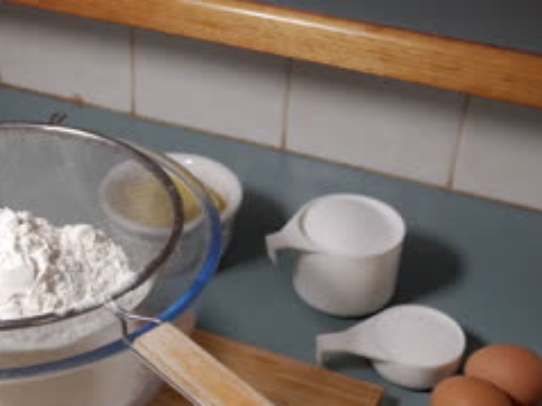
Would you mind estimating how wide the plastic measuring cup at [343, 252] is? Roughly is fine. Answer: 77 millimetres
is the white measuring cup at [402, 345] thinner than 30 millimetres across Answer: no
What is the true length of the white measuring cup at [402, 345], not its size in pixels? Roughly is fine. Answer: 90 millimetres
What's the depth of the metal sieve in this frame? Roughly is fine. Answer: 979 millimetres
Need depth of the white measuring cup at [402, 345] from the camera. Roughly is fine. Answer: 961 millimetres
